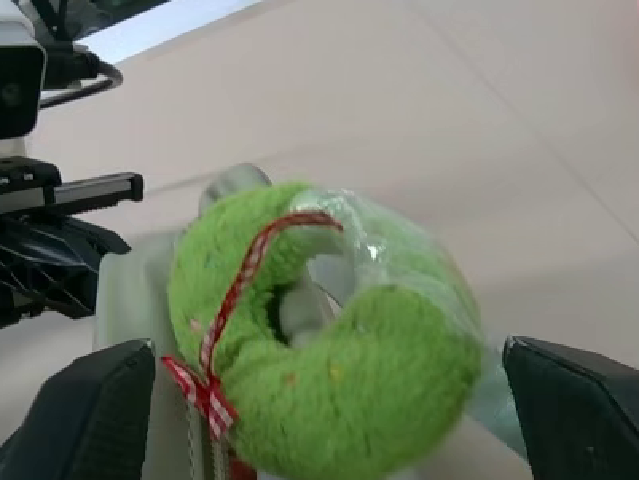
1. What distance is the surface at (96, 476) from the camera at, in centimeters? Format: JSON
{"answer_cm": 6.7}
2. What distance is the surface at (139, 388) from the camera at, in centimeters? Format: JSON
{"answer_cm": 8.9}
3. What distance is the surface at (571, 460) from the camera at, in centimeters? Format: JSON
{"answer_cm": 8.2}
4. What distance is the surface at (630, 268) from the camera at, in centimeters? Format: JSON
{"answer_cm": 29.3}
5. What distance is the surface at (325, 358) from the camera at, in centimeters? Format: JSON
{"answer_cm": 9.5}
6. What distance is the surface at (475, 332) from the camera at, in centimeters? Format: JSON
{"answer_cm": 9.2}
